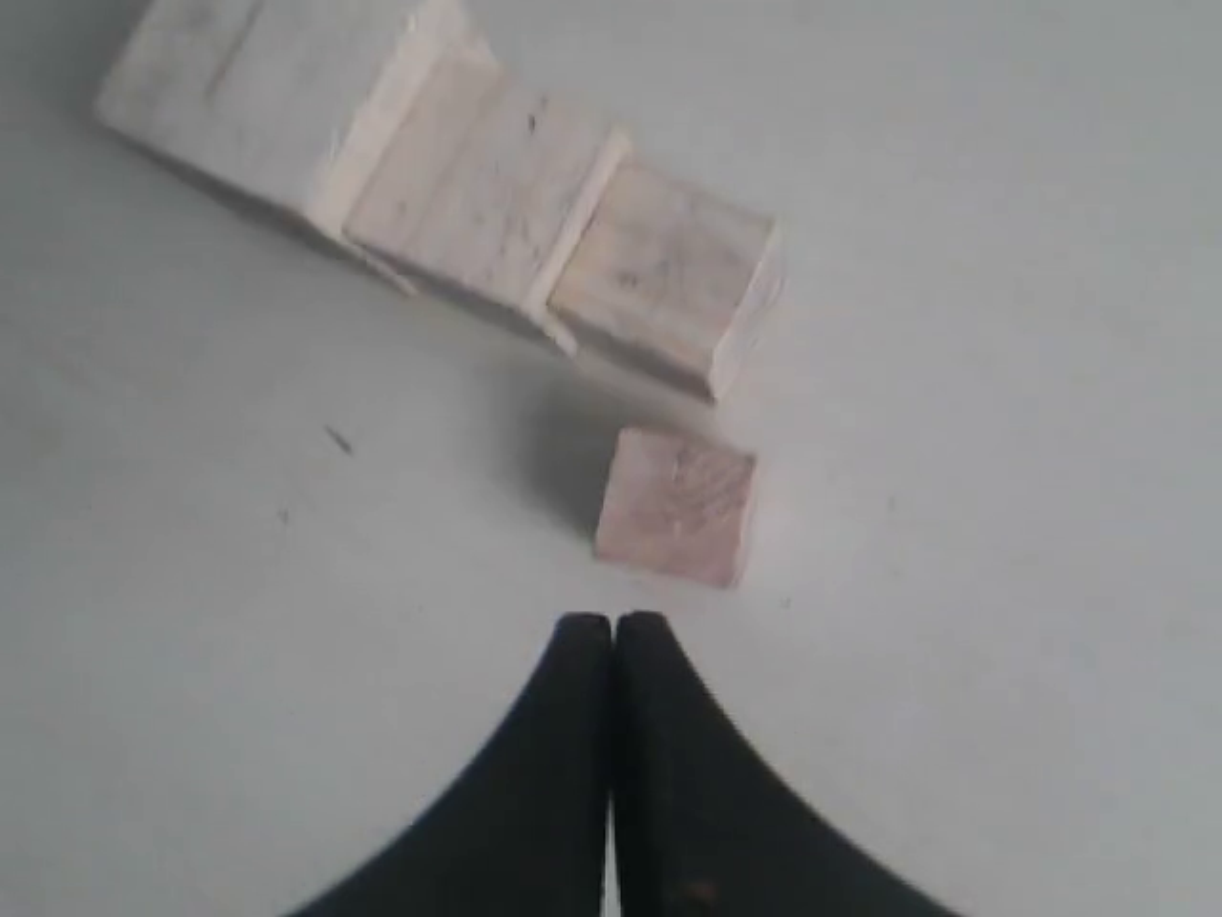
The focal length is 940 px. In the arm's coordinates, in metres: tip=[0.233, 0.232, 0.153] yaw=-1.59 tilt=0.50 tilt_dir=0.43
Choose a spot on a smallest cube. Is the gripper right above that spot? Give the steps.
Smallest cube: pixel (676, 505)
Spot straight below the gripper: (716, 597)
Error right in the picture: about -0.010 m
Error up in the picture: about 0.024 m
Picture right, in the arm's axes = (cos(yaw), sin(yaw)) = (cos(-1.59), sin(-1.59)) = (-0.019, -1.000)
Picture up, in the arm's axes = (-sin(yaw), cos(yaw)) = (1.000, -0.019)
Move = error right * picture right + error up * picture up = -0.010 * (-0.019, -1.000) + 0.024 * (1.000, -0.019) = (0.024, 0.010) m
Goal = tip + move = (0.233, 0.232) + (0.024, 0.010) = (0.257, 0.242) m
Length of the move = sqrt(0.024^2 + 0.010^2) = 0.026 m
Lined up (within 0.02 m)? 0.026 >= 0.02, so no
